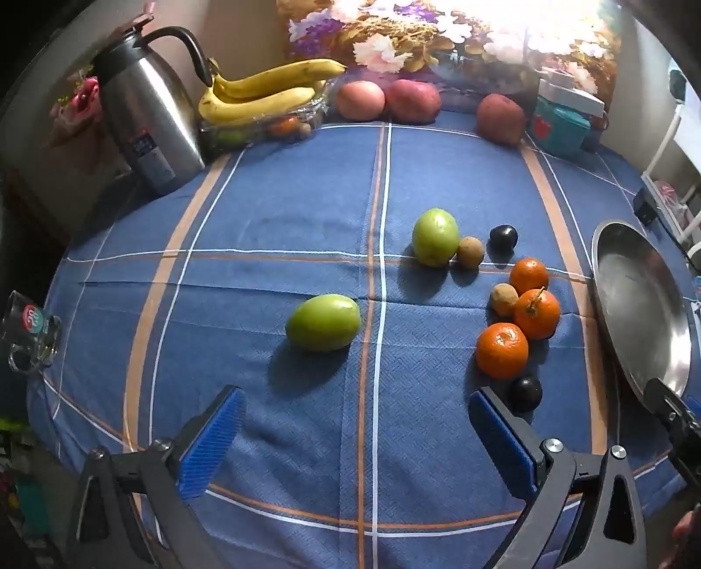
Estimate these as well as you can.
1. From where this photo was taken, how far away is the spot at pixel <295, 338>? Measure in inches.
I'd say 7.0 in.
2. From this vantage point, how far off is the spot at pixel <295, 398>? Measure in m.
About 0.181 m.
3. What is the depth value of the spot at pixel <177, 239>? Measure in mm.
255 mm.
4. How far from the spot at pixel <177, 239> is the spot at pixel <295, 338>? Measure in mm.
They're about 208 mm apart.
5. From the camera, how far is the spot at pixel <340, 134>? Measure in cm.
It's 30.7 cm away.
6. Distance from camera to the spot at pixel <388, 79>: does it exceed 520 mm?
No.
